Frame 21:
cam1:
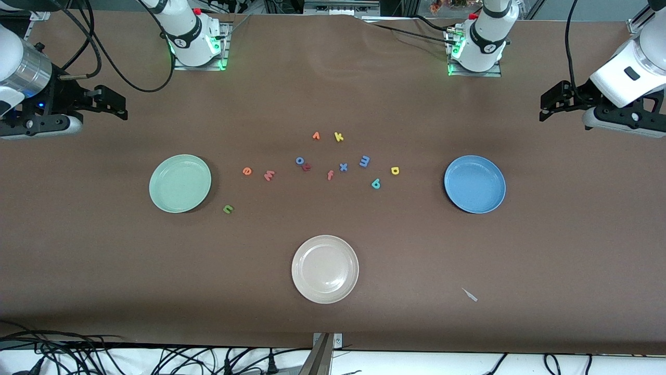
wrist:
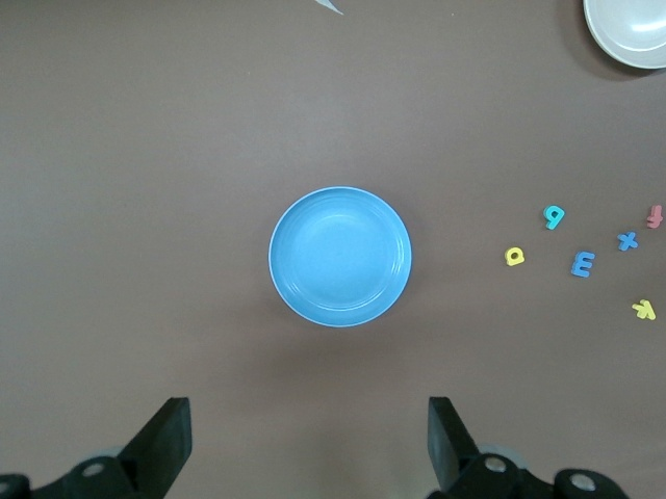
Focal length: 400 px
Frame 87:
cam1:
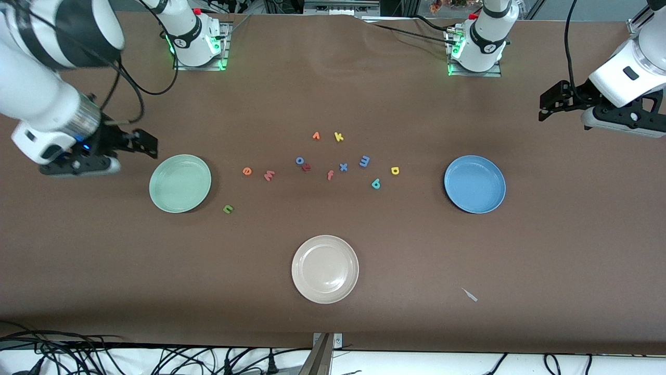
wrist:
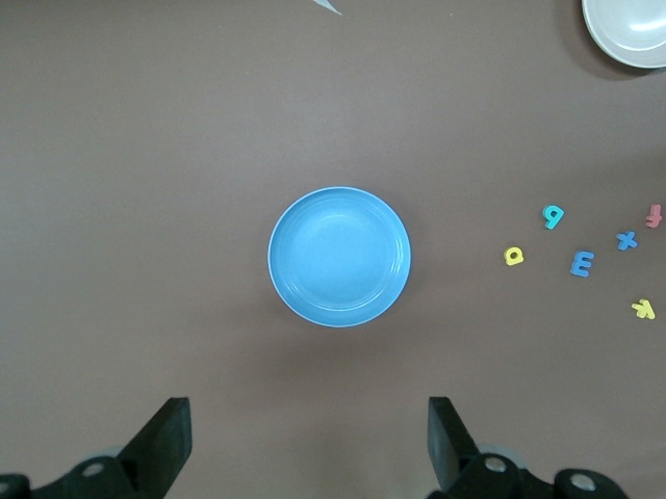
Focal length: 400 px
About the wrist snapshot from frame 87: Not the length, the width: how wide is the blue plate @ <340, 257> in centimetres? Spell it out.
twenty centimetres
